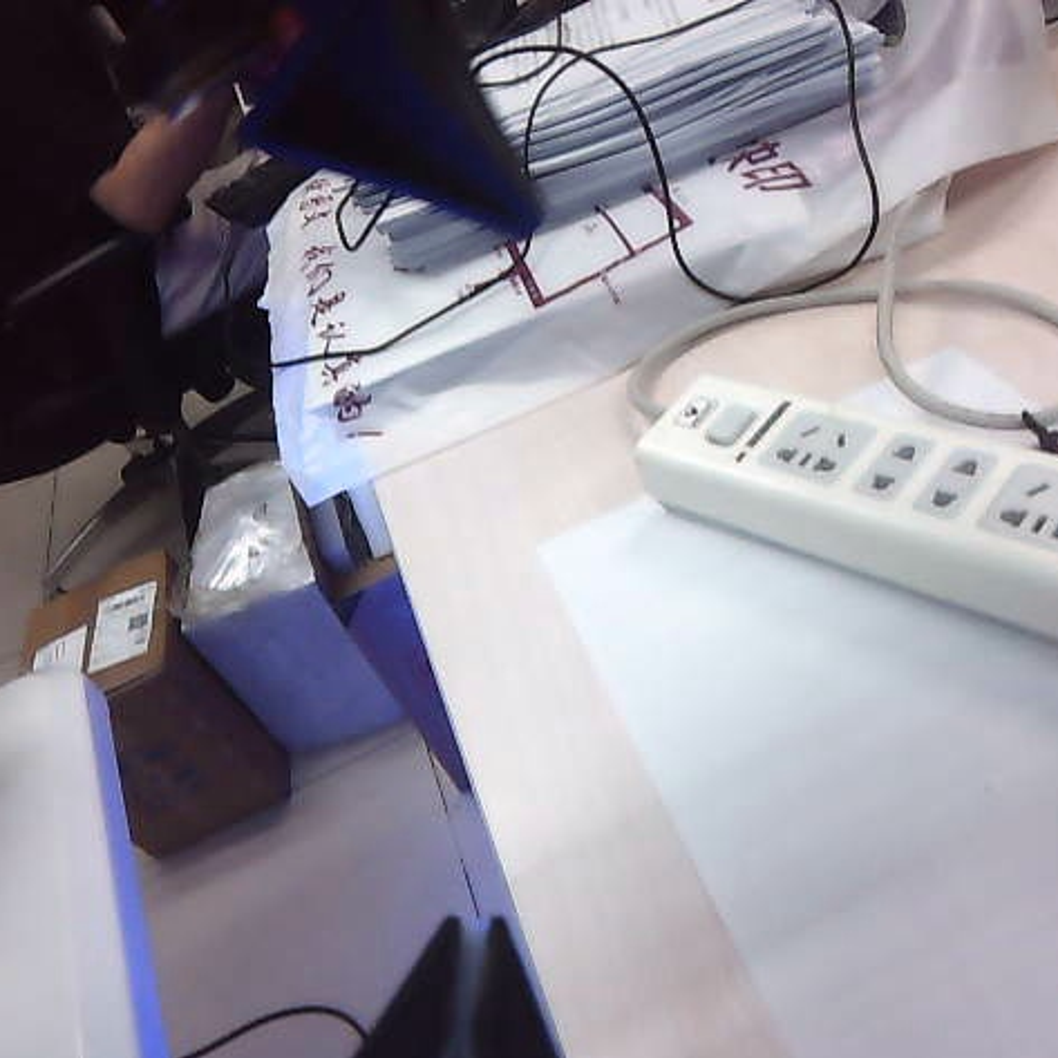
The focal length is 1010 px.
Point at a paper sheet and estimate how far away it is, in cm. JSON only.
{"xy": [895, 777], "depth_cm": 32.3}
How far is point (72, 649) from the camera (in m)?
1.339
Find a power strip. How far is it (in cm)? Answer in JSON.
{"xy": [1030, 537], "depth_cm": 33.0}
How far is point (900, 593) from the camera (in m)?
0.373
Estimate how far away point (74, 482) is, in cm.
234.9
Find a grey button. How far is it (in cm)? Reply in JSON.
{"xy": [730, 423], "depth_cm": 41.7}
